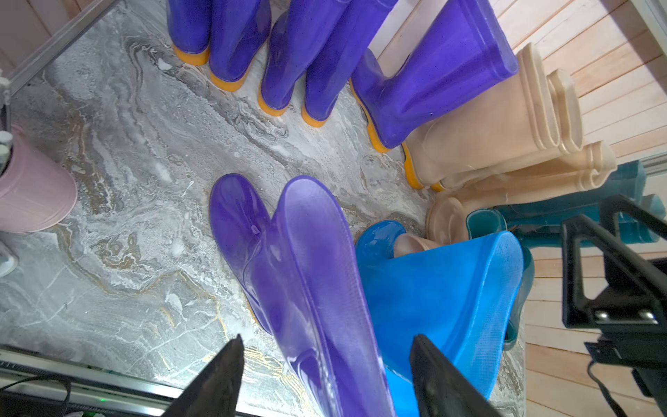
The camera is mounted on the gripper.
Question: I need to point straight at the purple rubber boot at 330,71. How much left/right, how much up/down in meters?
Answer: Right by 0.004 m / up by 0.108 m.

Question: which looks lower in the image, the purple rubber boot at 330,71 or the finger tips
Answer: The finger tips.

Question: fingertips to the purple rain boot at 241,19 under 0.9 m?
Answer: Yes.

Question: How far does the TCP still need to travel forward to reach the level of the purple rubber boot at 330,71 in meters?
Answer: 0.349 m.

